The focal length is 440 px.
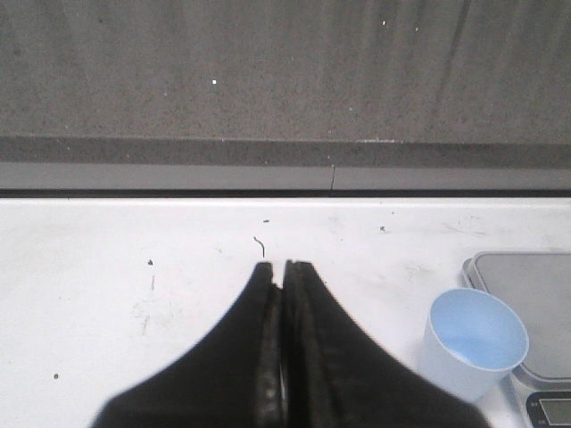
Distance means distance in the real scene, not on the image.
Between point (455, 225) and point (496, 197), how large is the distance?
95 millimetres

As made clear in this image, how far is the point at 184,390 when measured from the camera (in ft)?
0.201

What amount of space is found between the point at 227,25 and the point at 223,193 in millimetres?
378

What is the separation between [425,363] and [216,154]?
32.2 cm

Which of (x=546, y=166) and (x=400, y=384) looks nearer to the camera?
(x=400, y=384)

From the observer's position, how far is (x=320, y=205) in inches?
22.75

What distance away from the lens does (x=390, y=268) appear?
19.72 inches

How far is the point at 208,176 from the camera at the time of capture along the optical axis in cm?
56.3

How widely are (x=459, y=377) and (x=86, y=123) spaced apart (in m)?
0.479

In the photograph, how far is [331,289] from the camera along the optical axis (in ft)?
1.557

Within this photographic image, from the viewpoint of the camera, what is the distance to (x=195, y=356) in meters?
0.073

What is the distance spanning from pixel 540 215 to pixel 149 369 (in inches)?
20.04

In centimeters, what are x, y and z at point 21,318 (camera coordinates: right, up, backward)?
(-25.8, -12.2, -43.1)

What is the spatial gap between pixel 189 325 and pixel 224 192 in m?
0.202

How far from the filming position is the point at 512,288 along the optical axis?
0.438m

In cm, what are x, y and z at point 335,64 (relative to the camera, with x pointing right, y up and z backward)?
(7.9, 20.5, -69.3)

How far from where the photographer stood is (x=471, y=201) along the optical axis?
0.597 metres

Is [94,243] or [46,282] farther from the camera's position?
[94,243]

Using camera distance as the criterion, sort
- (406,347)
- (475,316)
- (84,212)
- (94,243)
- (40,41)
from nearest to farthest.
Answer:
(475,316) → (406,347) → (94,243) → (84,212) → (40,41)

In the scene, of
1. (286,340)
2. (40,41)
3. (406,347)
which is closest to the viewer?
(286,340)

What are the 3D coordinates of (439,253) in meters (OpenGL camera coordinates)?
(0.182, -0.071, -0.521)

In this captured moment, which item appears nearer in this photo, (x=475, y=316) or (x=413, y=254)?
(x=475, y=316)

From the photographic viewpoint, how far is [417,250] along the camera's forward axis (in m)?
0.524
